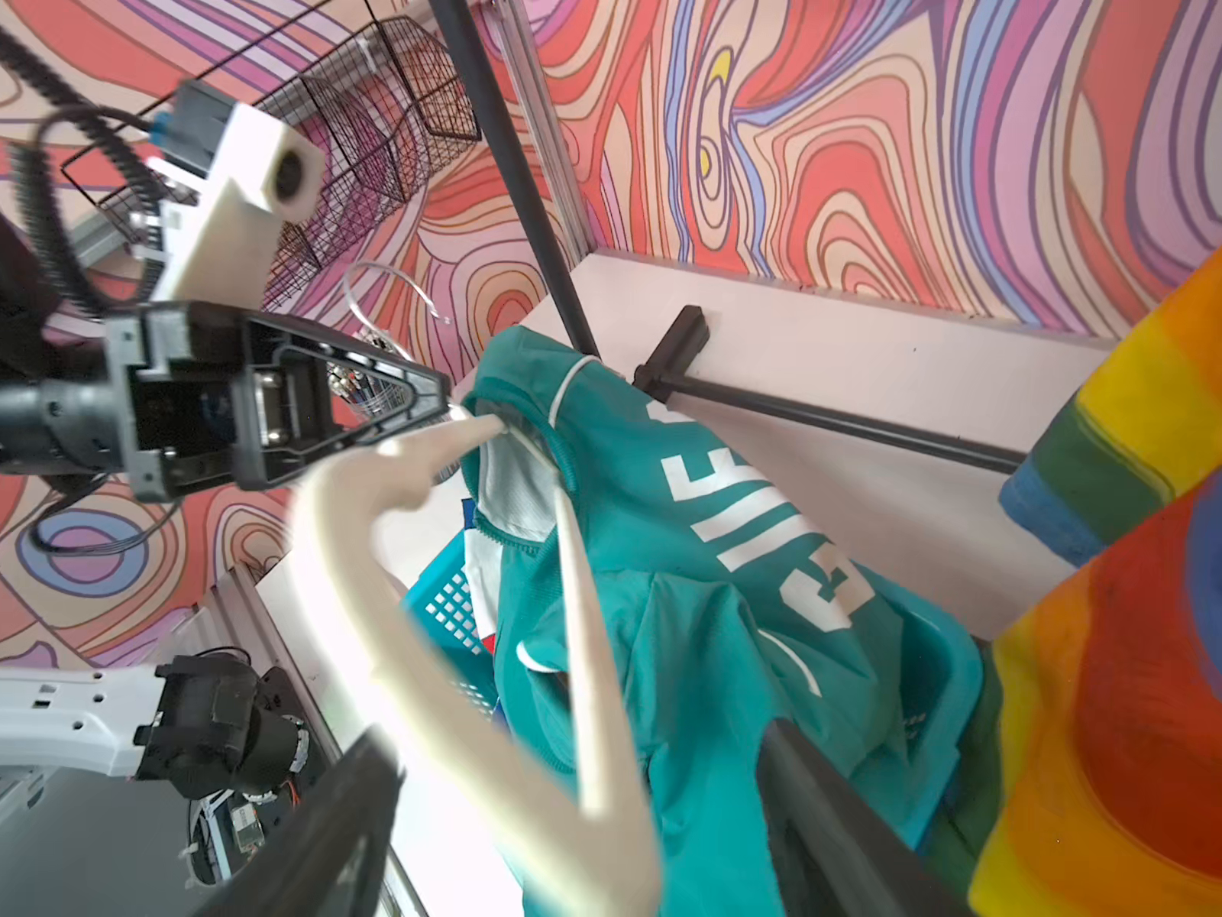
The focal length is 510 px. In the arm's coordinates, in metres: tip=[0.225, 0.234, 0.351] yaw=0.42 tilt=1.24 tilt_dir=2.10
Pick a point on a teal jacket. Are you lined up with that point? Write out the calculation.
Teal jacket: pixel (701, 556)
Spot straight below the gripper: (700, 879)
Error right in the picture ≈ 0.024 m
Error up in the picture ≈ 0.136 m
Picture right, in the arm's axes = (cos(yaw), sin(yaw)) = (cos(0.42), sin(0.42)) = (0.913, 0.408)
Picture up, in the arm's axes = (-sin(yaw), cos(yaw)) = (-0.408, 0.913)
Move = error right × picture right + error up × picture up = 0.024 × (0.913, 0.408) + 0.136 × (-0.408, 0.913) = (-0.034, 0.134) m
New position = tip + move = (0.225, 0.234) + (-0.034, 0.134) = (0.191, 0.368) m
Length of the move = √((-0.034)² + 0.134²) = 0.138 m
Lined up (within 0.02 m)? 0.138 ≥ 0.02, so no
